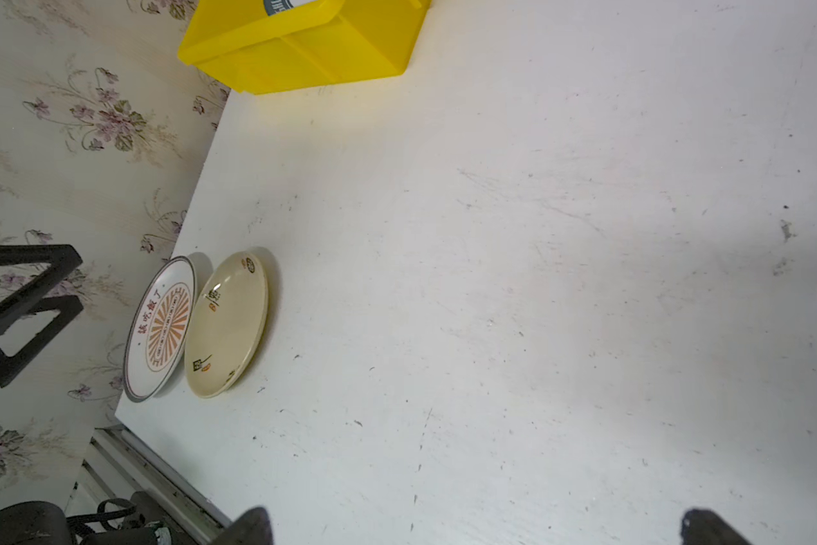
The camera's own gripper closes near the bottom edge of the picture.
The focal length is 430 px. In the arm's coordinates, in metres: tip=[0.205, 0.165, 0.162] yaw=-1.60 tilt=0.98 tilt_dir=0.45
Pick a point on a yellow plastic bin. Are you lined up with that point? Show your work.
Yellow plastic bin: pixel (347, 36)
Where the gripper would land if it went straight down: (647, 489)
Error right in the picture ≈ -0.193 m
Error up in the picture ≈ 0.346 m
Picture right, in the arm's axes = (cos(yaw), sin(yaw)) = (cos(-1.60), sin(-1.60)) = (-0.029, -1.000)
Picture up, in the arm's axes = (-sin(yaw), cos(yaw)) = (1.000, -0.029)
Move = error right * picture right + error up * picture up = -0.193 * (-0.029, -1.000) + 0.346 * (1.000, -0.029) = (0.352, 0.183) m
Goal = tip + move = (0.205, 0.165) + (0.352, 0.183) = (0.557, 0.348) m
Length of the move = sqrt(0.352^2 + 0.183^2) = 0.397 m
Lined up (within 0.02 m)? 0.397 >= 0.02, so no
